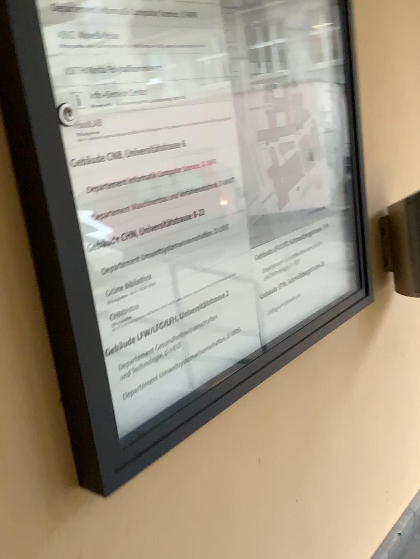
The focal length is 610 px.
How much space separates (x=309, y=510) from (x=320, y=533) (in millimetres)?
100

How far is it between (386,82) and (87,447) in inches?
58.1

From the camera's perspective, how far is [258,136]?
1.22 m

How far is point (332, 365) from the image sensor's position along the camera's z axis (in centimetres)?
161

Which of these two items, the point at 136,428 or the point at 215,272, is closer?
the point at 136,428

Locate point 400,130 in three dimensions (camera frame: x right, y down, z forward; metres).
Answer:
(0.61, -0.48, 1.94)

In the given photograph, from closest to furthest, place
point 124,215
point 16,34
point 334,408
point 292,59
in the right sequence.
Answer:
1. point 16,34
2. point 124,215
3. point 292,59
4. point 334,408

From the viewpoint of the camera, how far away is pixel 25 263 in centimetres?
85

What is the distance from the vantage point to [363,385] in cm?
176

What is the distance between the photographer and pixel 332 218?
148cm

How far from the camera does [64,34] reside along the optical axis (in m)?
0.84

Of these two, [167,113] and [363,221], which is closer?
[167,113]

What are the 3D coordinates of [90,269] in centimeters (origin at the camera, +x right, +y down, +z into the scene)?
(-18, -1, 90)

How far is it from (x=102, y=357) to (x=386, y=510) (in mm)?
1362

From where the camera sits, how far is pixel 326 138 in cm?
144

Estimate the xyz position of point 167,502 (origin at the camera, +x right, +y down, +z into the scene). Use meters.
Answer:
(-0.08, 0.41, 1.12)

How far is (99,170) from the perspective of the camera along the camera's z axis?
90 cm

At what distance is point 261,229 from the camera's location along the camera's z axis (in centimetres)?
126

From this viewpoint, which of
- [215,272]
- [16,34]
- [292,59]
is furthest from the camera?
[292,59]

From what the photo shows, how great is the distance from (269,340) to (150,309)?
1.24ft

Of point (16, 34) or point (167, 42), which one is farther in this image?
point (167, 42)

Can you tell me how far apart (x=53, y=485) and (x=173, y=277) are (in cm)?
38

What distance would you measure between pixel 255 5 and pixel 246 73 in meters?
0.14
